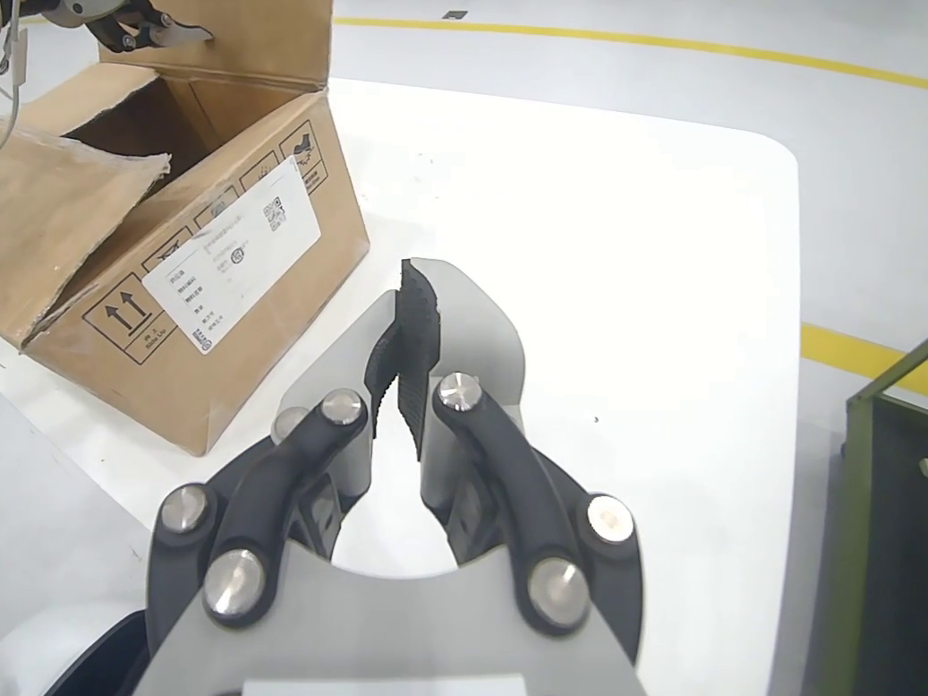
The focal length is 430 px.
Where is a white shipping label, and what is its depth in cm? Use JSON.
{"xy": [217, 275], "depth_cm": 27.2}
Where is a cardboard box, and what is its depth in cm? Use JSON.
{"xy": [54, 242], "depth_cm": 22.2}
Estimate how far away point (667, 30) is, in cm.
189.0
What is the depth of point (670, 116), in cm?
149.0
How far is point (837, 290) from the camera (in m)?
0.988
